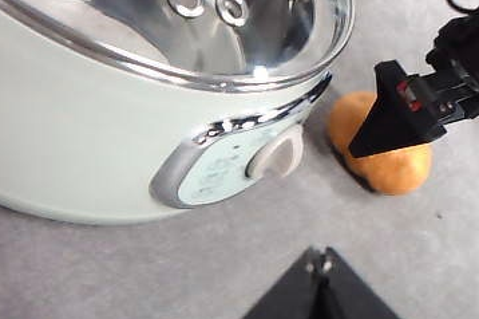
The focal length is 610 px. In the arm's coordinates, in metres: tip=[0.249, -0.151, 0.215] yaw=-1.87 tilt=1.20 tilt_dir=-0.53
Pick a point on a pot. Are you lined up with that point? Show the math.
Pot: pixel (42, 111)
Where the gripper would land if it went straight down: below the picture
Offset right in the picture ~ -0.070 m
Offset up in the picture ~ 0.115 m
Picture right, in the arm's axes = (cos(yaw), sin(yaw)) = (cos(-1.87), sin(-1.87)) = (-0.295, -0.956)
Picture up, in the arm's axes = (-sin(yaw), cos(yaw)) = (0.956, -0.295)
Move = offset right * picture right + offset up * picture up = -0.070 * (-0.295, -0.956) + 0.115 * (0.956, -0.295) = (0.131, 0.033) m
Target = tip + move = (0.249, -0.151) + (0.131, 0.033) = (0.380, -0.118) m
Length of the move = sqrt(0.131**2 + 0.033**2) = 0.135 m
Lined up (within 0.02 m)? 0.135 >= 0.02, so no
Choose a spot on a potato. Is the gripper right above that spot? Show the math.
Potato: pixel (379, 160)
Where the gripper would land if it went straight down: below the picture
Offset right in the picture ~ 0.156 m
Offset up in the picture ~ 0.247 m
Picture right, in the arm's axes = (cos(yaw), sin(yaw)) = (cos(-1.87), sin(-1.87)) = (-0.295, -0.956)
Picture up, in the arm's axes = (-sin(yaw), cos(yaw)) = (0.956, -0.295)
Move = offset right * picture right + offset up * picture up = 0.156 * (-0.295, -0.956) + 0.247 * (0.956, -0.295) = (0.190, -0.222) m
Target = tip + move = (0.249, -0.151) + (0.190, -0.222) = (0.439, -0.373) m
Length of the move = sqrt(0.190**2 + (-0.222)**2) = 0.292 m
Lined up (within 0.02 m)? 0.292 >= 0.02, so no
